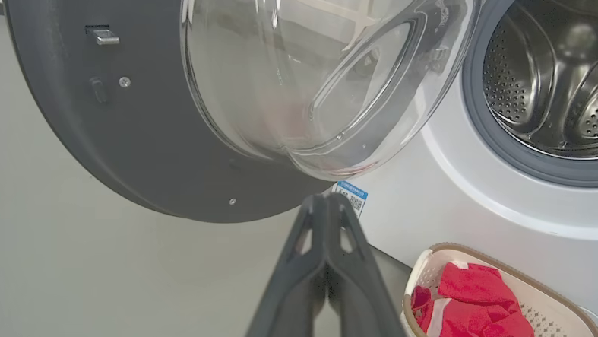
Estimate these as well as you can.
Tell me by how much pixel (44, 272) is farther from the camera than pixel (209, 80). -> ~0.315m
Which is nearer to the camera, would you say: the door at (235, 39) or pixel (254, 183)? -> The door at (235, 39)
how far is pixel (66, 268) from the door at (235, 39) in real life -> ~0.535m
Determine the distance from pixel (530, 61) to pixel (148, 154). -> ~0.532m
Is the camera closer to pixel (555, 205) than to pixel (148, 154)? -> No
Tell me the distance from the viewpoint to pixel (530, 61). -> ~0.513m
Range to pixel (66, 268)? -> ~0.616m
